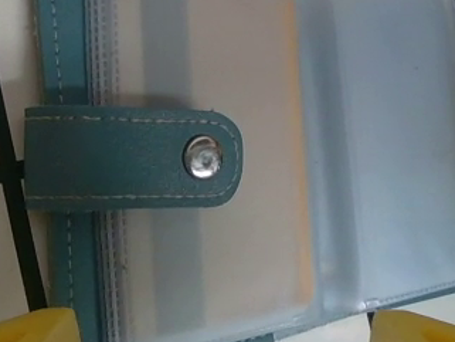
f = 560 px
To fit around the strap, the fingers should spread 2.1 centimeters.
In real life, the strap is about 4.9 centimeters long.
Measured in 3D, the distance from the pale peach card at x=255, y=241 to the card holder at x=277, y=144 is 2.6 centimeters.
